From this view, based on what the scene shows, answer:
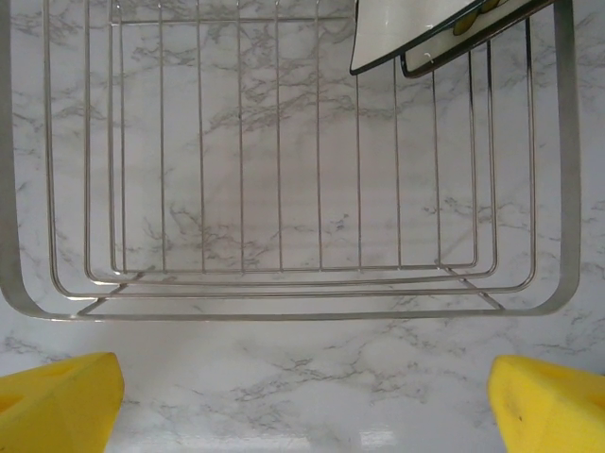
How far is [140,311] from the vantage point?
12.22 inches

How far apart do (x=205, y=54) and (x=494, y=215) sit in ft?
0.905

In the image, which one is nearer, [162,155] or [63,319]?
[63,319]

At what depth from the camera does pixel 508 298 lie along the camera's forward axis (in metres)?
0.305

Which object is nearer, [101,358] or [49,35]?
[101,358]

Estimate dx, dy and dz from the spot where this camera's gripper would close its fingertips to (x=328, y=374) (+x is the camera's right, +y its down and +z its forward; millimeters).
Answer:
(21, 84, 214)

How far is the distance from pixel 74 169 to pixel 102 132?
0.129ft

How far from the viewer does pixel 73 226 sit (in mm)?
312

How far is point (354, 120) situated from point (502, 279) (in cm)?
18.1

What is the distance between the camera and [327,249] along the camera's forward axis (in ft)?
1.011

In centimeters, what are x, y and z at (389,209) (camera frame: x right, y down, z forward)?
(7.2, -1.6, 30.8)

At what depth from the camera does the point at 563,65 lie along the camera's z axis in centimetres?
20.3

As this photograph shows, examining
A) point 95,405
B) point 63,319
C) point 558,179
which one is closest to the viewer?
point 95,405

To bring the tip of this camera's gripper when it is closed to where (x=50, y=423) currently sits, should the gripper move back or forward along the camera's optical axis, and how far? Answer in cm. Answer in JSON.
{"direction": "back", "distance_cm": 2.3}

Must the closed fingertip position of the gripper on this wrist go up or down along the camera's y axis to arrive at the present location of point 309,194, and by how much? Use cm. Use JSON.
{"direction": "up", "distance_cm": 6.5}

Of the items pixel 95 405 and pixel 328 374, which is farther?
pixel 328 374

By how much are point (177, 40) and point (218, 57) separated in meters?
0.039

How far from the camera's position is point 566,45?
20.1cm

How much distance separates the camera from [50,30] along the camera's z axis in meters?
0.314

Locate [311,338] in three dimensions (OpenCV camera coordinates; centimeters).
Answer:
(0.8, 9.0, 30.8)

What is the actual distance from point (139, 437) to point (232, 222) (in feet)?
0.647

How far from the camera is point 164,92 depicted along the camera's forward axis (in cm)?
31.2

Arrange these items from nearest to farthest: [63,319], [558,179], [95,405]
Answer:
[95,405]
[63,319]
[558,179]

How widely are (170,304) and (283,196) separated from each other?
130 mm

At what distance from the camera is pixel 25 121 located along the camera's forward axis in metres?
0.313

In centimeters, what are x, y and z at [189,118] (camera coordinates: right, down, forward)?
(-9.5, -9.3, 31.1)

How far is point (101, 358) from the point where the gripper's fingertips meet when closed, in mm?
48
